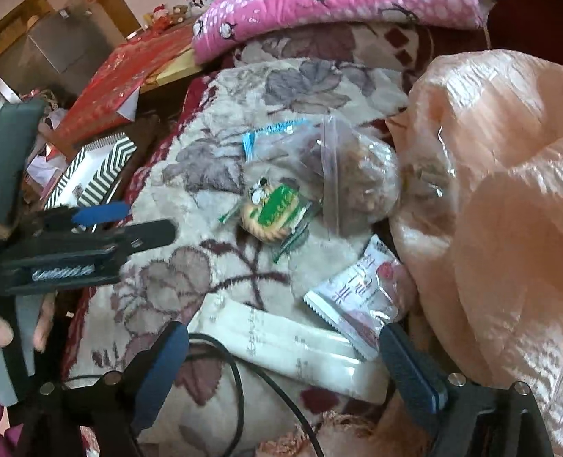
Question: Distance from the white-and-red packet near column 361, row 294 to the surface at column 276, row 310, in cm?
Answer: 6.5 cm

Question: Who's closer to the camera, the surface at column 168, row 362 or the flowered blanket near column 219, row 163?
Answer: the surface at column 168, row 362

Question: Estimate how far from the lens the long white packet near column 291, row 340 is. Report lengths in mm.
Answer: 167 mm

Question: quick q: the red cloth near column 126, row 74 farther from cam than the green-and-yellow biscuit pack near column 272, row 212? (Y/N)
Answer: Y

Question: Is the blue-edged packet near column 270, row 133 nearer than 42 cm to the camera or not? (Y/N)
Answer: Y

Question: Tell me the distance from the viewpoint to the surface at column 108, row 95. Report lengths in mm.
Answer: 735 mm

